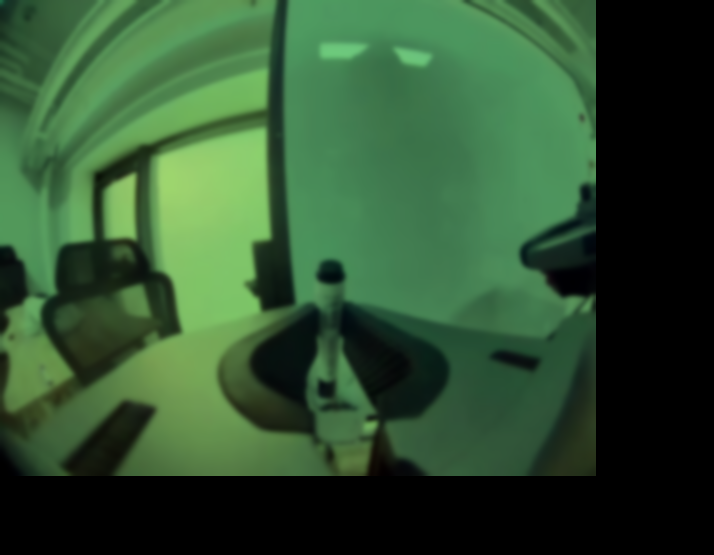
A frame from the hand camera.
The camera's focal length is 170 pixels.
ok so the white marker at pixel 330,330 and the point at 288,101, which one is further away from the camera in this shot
the point at 288,101
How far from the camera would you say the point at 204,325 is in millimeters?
approx. 1072 millimetres
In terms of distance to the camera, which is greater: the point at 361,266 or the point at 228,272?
the point at 228,272
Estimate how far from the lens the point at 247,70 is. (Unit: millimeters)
approx. 534 millimetres
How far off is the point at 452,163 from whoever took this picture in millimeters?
approx. 146 millimetres
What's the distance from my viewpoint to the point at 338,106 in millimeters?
approx. 160 millimetres
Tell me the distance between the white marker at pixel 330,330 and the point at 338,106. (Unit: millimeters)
approx. 218 millimetres
